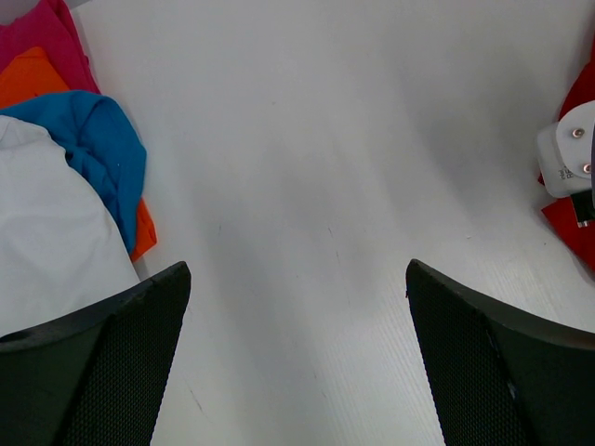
Input: Using depth, how far is pixel <308, 67> from pixel <63, 113> (centimeters)? Just the number.
Output: 25.4
Input: Using depth, how far is pixel <293, 15> from pixel <528, 344> (centimeters)? Just the number.
Output: 42.3
Input: Using depth, how far is pixel <539, 424> from pixel <343, 257> (centimeters)? Just the number.
Output: 29.2
